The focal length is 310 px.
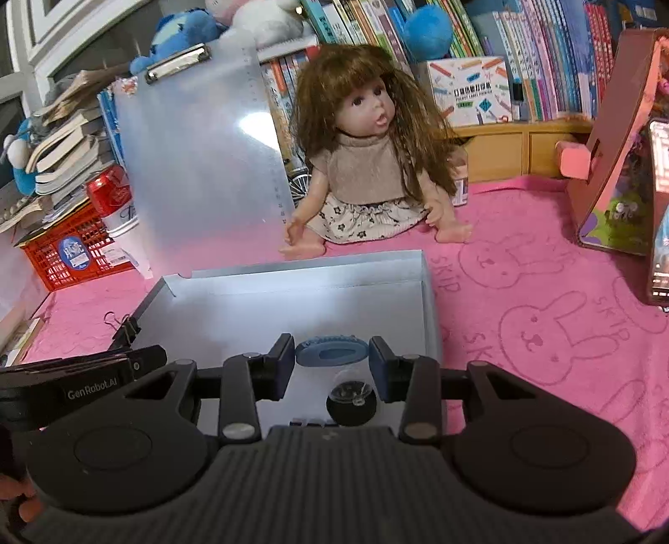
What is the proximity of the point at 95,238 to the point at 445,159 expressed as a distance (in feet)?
1.880

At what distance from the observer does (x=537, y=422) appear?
0.167 feet

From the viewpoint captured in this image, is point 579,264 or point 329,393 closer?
point 329,393

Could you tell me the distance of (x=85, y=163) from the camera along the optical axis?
13.99 inches

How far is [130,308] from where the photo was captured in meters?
0.366

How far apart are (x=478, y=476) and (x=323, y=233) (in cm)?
34.0

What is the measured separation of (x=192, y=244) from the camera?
40.2cm

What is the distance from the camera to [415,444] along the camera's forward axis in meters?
0.054

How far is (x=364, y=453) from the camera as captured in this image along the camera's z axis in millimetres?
50

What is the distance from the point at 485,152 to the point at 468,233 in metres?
0.165

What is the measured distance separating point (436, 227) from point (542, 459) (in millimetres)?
313

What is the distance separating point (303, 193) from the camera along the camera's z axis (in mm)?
389

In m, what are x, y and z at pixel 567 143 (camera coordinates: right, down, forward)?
(0.261, -0.136, 0.252)

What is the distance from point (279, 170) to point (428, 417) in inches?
14.20

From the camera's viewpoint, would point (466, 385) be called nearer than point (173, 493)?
No

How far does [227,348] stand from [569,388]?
28.0 cm

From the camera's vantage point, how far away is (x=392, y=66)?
269mm

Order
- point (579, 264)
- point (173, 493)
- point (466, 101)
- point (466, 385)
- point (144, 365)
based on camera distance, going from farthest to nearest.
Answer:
point (466, 101)
point (579, 264)
point (144, 365)
point (466, 385)
point (173, 493)

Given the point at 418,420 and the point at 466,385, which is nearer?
the point at 418,420

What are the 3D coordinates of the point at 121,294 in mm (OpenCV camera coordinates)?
(-328, 44, 406)

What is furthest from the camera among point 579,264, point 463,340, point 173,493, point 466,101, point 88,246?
point 88,246

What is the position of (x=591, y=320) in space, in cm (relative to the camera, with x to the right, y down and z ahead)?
(21.8, 4.6, 19.0)

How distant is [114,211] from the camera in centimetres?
34.9
